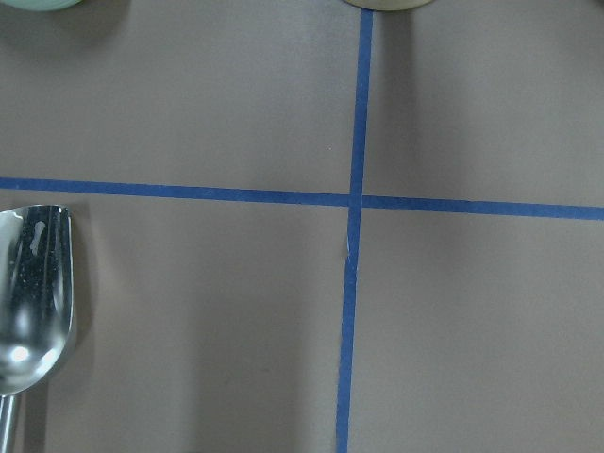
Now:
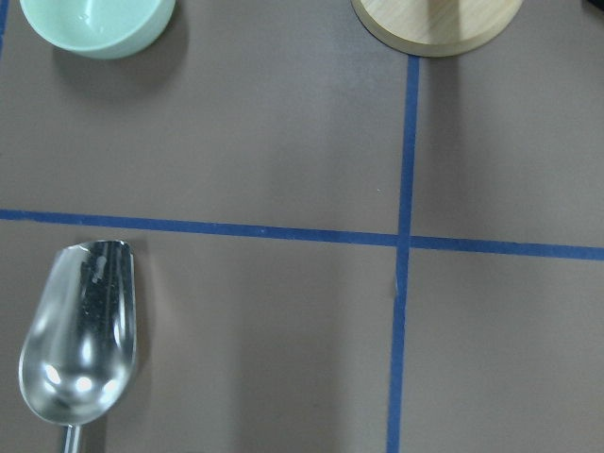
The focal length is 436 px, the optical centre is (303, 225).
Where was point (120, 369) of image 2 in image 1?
[59, 338]
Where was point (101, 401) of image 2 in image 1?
[37, 371]
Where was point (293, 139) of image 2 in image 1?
[242, 96]
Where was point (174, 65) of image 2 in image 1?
[115, 18]
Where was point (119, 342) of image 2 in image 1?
[58, 310]
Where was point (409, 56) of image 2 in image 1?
[362, 9]
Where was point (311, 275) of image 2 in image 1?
[261, 237]
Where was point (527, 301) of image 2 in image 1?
[479, 260]
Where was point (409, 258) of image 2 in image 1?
[360, 218]
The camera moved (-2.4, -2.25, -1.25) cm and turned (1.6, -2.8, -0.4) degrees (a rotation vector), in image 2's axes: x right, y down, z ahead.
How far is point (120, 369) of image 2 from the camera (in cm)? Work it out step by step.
In image 1: (59, 338)
Lens distortion: small
Corrected for the turn = (59, 338) rotated by (-1.6, 2.8, 0.4) degrees = (84, 346)
Shift in x = 84 − 120 = -36 px
Pixels from centre = 84 − 303 = -219 px
Depth = (focal length × move right − pixels from centre × move ahead) / shift = (436 × (-2.4) − (-219) × (-1.25)) / (-36) = (-1046.4 − 273.75) / (-36) = -1320.15 / (-36) = 36.7 cm
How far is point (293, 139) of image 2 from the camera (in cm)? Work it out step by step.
In image 1: (242, 96)
Lens distortion: small
Corrected for the turn = (242, 96) rotated by (-1.6, 2.8, 0.4) degrees = (265, 109)
Shift in y = 109 − 139 = -30 px
Pixels from centre = 109 − 225 = -116 px
Depth = (focal length × move down − pixels from centre × move ahead) / shift = (436 × (-2.25) − (-116) × (-1.25)) / (-30) = (-981 − 145) / (-30) = -1126 / (-30) = 37.5 cm
